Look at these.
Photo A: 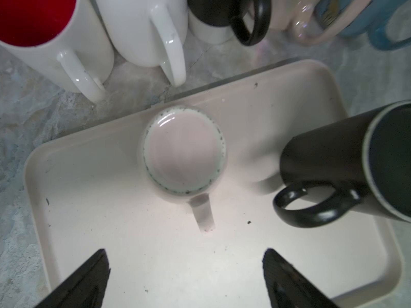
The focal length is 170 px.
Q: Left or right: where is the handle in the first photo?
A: right
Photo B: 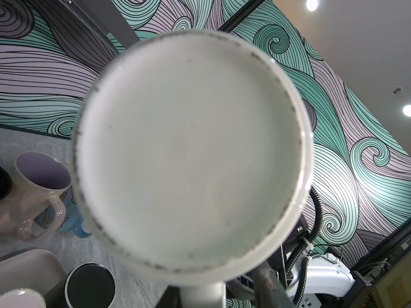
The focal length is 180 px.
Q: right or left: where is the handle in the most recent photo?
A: left
